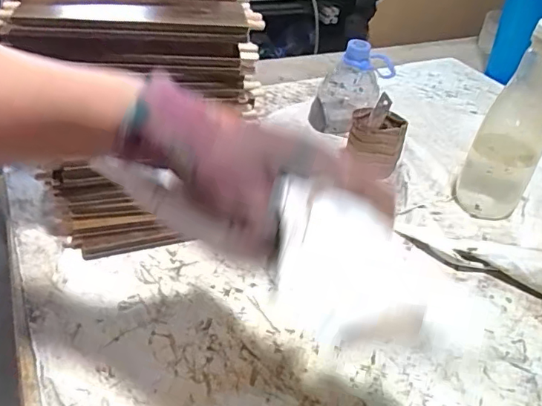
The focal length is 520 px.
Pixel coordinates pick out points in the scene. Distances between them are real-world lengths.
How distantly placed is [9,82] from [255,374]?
0.28 m

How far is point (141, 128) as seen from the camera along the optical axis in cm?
26.5

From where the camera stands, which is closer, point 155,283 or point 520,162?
point 155,283

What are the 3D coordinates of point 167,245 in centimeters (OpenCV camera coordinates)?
(-10.6, 4.3, 53.7)

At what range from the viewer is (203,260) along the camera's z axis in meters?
0.53

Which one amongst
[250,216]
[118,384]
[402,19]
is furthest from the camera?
[402,19]

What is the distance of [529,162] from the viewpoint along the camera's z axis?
1.854 ft

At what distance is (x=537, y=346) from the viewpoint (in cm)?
47.6

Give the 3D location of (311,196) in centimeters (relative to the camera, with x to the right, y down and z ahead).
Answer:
(1.9, -0.3, 24.6)

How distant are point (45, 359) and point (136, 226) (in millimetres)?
151

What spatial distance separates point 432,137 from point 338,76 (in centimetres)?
16.5

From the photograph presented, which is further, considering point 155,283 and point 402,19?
point 402,19

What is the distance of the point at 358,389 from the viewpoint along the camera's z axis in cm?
42.6

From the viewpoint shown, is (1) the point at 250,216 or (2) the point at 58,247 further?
(2) the point at 58,247

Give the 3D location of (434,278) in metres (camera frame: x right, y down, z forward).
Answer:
(0.164, 0.076, 0.525)

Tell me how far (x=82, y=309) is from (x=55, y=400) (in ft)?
0.30

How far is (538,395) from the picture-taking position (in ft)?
1.43

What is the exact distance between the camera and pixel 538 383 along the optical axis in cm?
44.6

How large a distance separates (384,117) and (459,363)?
13.06 inches

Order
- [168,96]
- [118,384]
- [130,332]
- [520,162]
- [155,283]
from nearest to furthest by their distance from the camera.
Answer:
1. [168,96]
2. [118,384]
3. [130,332]
4. [155,283]
5. [520,162]

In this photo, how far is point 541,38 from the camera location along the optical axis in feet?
1.64

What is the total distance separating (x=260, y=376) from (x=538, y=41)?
1.337ft

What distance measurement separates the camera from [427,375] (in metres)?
0.44
